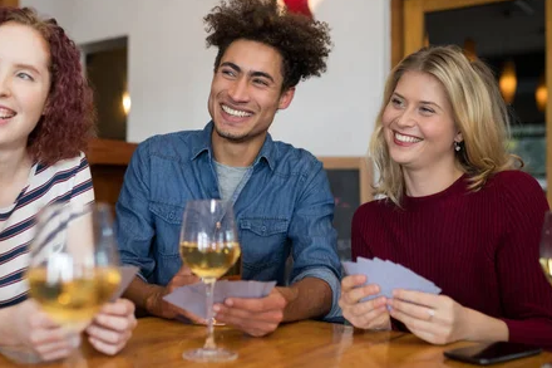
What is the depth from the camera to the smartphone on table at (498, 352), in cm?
99.1
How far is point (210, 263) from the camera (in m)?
1.001
